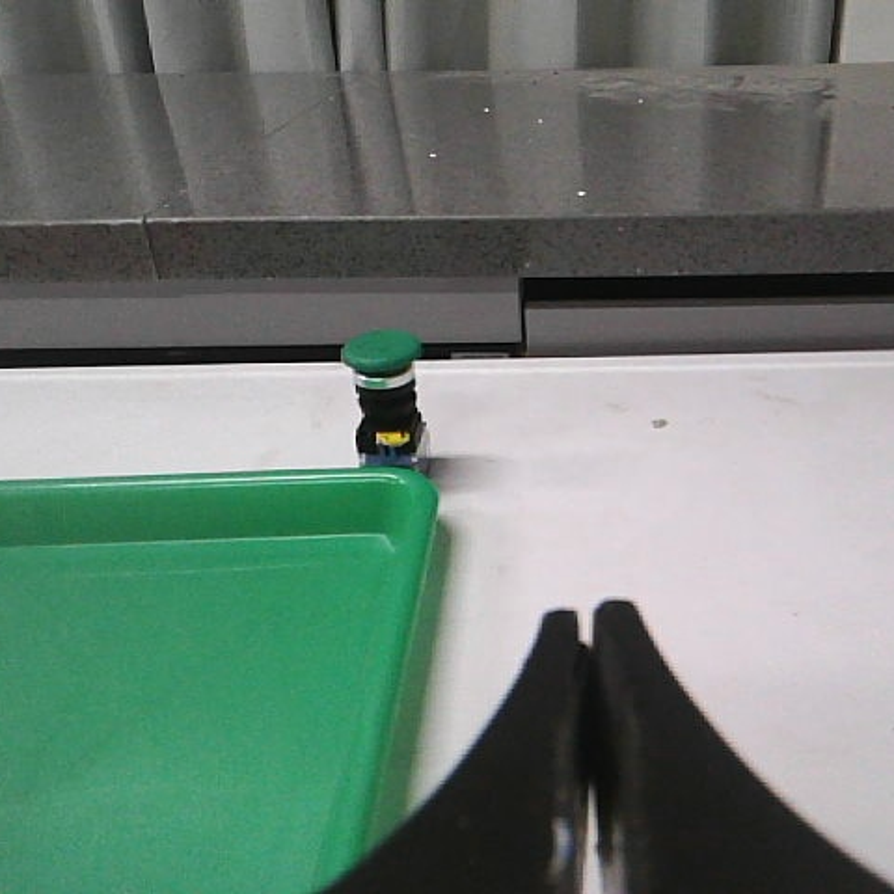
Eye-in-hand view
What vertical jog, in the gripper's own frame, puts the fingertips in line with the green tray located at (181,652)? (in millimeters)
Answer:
139 millimetres down
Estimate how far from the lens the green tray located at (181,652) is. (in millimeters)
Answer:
362 millimetres
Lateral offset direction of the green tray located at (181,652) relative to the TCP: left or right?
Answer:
Left
